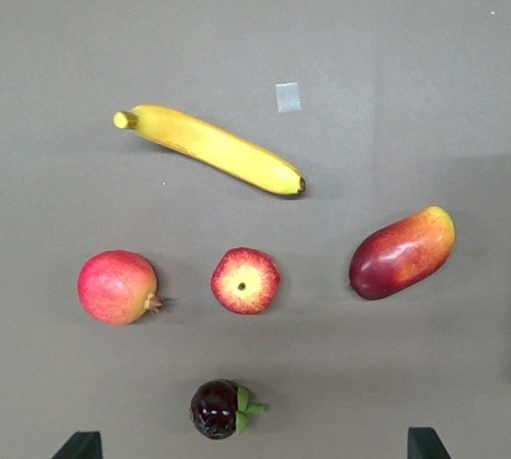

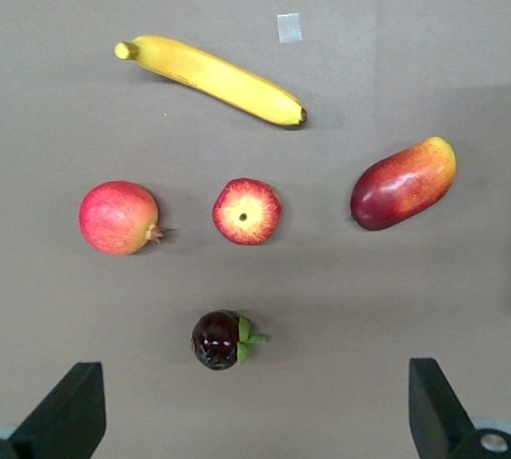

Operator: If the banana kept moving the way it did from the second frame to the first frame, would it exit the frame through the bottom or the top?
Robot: The bottom.
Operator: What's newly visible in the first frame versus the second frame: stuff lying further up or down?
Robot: Up.
